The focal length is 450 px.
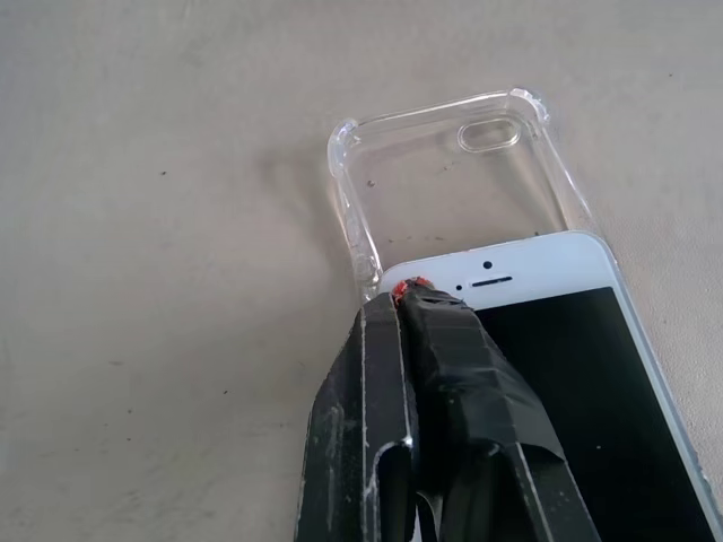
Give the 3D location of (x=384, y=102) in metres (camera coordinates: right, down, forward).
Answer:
(0.008, -0.048, 0.128)

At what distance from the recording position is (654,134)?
0.119 meters

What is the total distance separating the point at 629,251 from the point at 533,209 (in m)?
0.025

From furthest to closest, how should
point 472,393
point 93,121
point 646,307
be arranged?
point 93,121 > point 646,307 > point 472,393

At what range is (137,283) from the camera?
11.8cm

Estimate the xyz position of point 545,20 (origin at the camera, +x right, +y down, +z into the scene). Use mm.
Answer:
(57, -75, 133)

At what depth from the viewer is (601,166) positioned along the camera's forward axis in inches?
4.64

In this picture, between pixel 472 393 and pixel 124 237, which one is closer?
pixel 472 393

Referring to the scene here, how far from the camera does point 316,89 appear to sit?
0.432 feet

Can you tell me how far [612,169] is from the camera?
0.117 metres

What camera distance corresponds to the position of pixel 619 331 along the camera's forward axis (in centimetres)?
9.9

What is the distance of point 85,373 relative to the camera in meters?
0.111

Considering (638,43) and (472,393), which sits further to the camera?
(638,43)

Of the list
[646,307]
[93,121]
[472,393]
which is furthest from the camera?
[93,121]

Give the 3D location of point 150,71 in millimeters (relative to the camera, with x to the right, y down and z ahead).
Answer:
(-66, -64, 142)

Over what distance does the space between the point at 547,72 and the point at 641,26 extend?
3.3 centimetres

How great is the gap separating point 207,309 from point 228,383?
2.0 centimetres

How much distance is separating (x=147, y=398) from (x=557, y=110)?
0.132m

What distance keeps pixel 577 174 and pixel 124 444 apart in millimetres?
132

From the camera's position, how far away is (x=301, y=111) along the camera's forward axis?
130mm

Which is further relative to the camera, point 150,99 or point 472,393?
point 150,99

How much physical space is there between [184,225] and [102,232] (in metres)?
0.025

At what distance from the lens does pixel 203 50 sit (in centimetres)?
14.3
